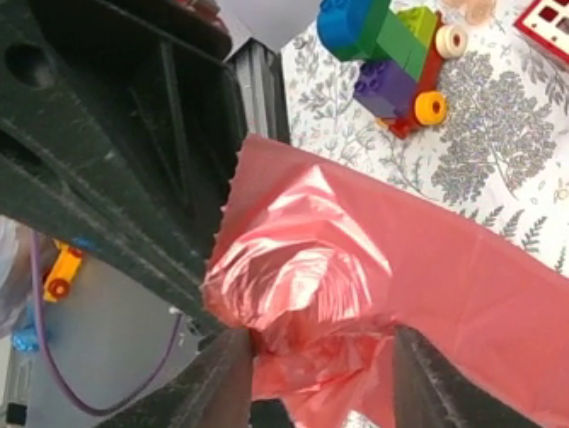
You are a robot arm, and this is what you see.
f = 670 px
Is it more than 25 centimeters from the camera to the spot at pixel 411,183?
yes
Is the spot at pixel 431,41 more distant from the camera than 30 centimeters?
yes
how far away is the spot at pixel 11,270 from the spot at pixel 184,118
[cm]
~82.5 centimeters
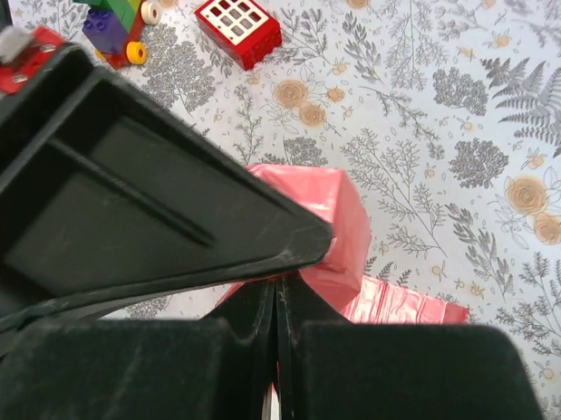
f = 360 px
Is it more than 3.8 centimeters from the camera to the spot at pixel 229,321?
yes
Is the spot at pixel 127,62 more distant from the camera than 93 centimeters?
no
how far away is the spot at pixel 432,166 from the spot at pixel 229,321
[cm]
~37.5 centimeters
